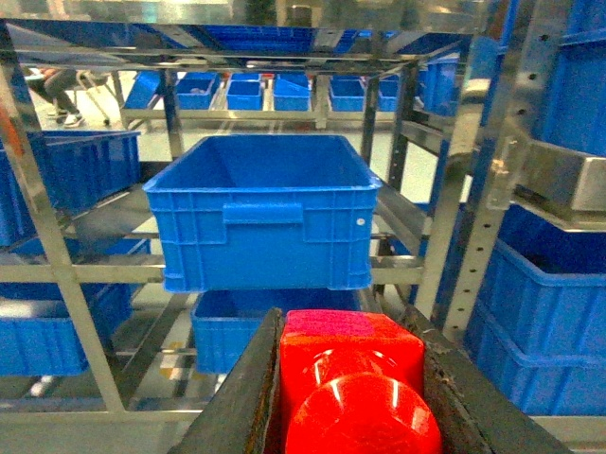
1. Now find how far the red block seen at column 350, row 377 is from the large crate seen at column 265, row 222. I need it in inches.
17.8 in.
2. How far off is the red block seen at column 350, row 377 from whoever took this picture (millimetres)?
70 mm.
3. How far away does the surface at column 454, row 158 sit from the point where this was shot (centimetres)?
58.0 cm.
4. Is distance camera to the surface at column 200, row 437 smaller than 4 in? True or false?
True.
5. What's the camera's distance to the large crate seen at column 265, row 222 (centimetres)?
51.6 cm.
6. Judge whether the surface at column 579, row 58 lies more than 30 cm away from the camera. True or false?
True.
